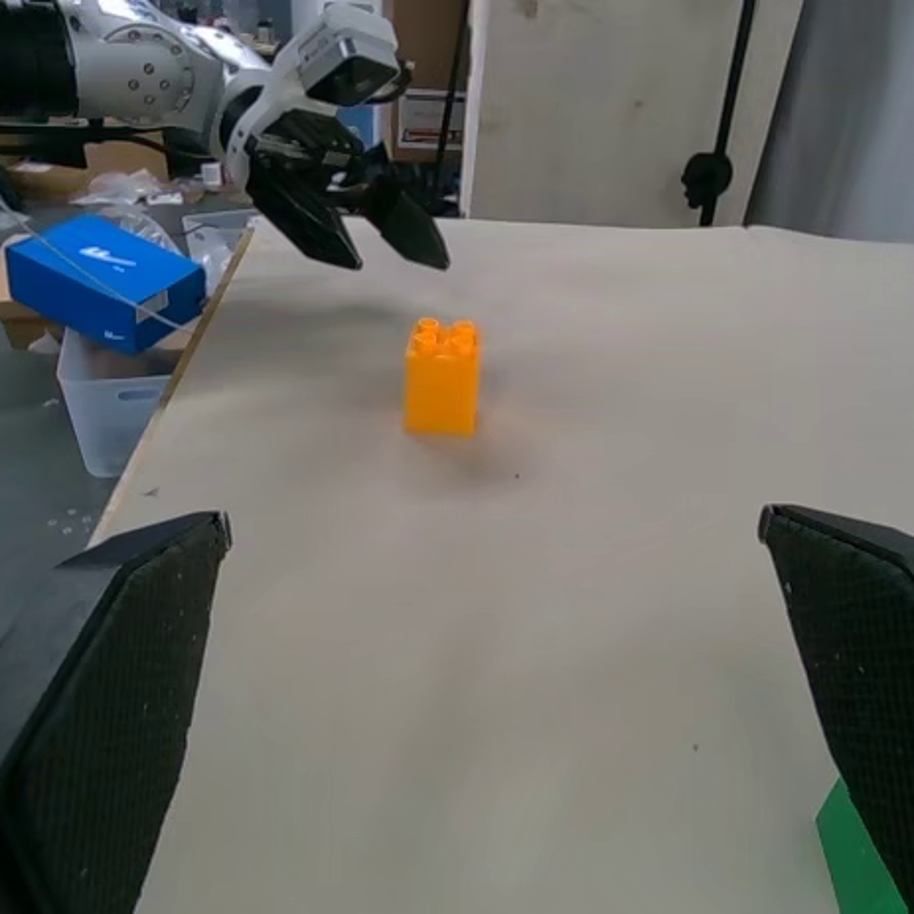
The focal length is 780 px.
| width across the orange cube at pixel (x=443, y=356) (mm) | 30 |
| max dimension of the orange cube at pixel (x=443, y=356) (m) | 0.045 |
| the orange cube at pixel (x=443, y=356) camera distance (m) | 0.322 |
